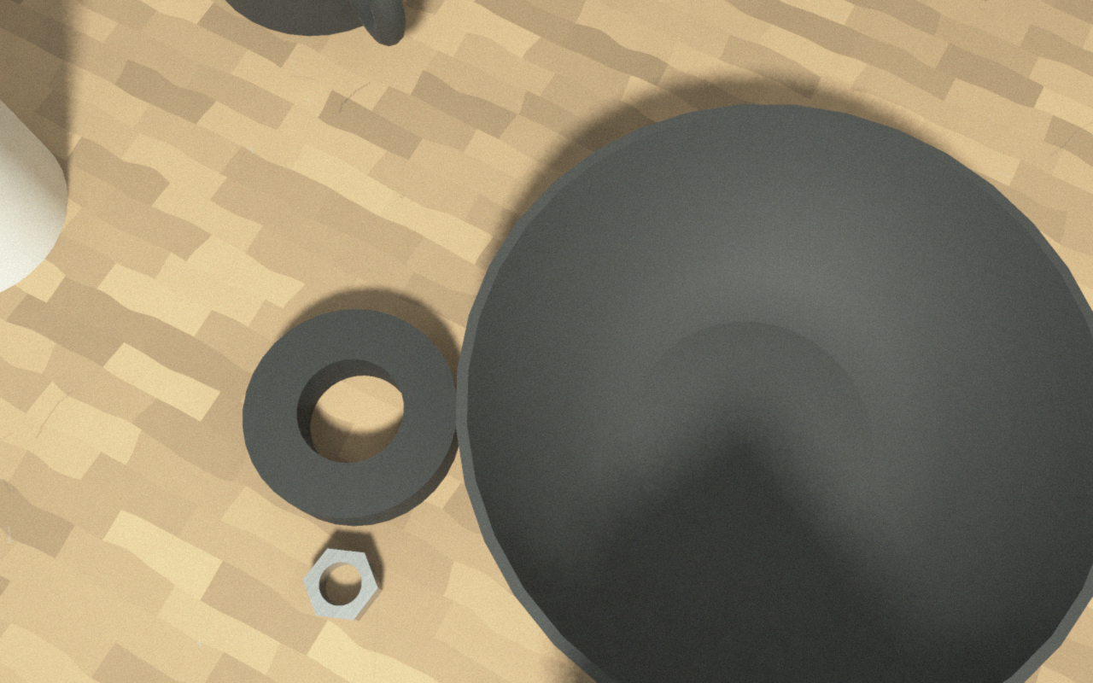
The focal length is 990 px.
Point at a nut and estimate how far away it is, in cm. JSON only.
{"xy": [322, 575], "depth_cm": 29.3}
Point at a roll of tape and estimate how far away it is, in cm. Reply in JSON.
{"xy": [324, 365], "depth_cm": 30.1}
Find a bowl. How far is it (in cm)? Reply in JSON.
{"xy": [783, 411], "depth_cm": 31.4}
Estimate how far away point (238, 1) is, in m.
0.35
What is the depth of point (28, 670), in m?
0.29
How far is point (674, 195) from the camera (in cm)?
30.8
